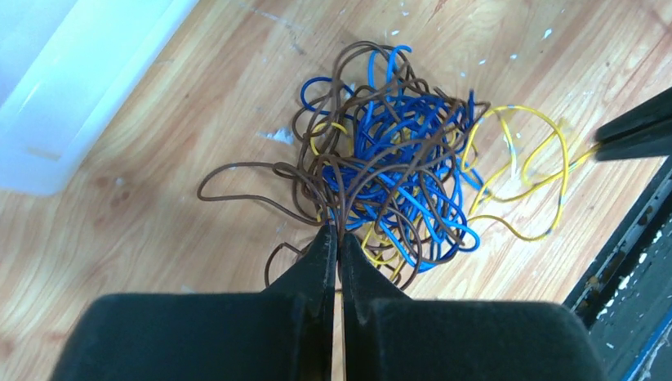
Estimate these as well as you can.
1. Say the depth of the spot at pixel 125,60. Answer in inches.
4.9 inches
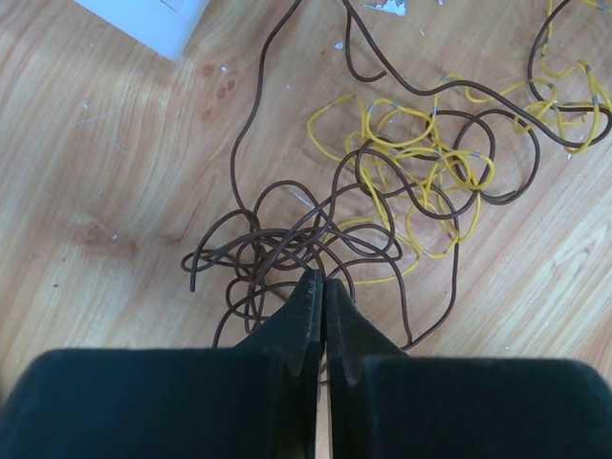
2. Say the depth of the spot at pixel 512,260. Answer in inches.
7.8 inches
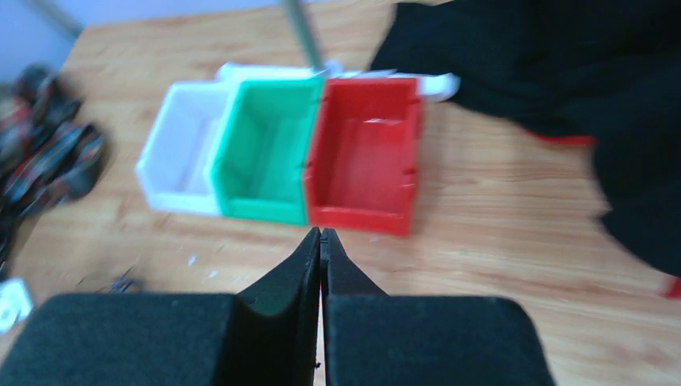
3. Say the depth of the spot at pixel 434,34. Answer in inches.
18.1 inches
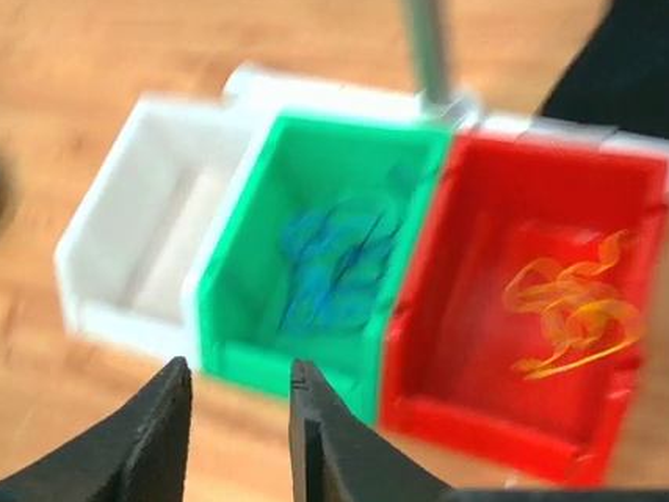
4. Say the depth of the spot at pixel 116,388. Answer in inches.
18.9 inches
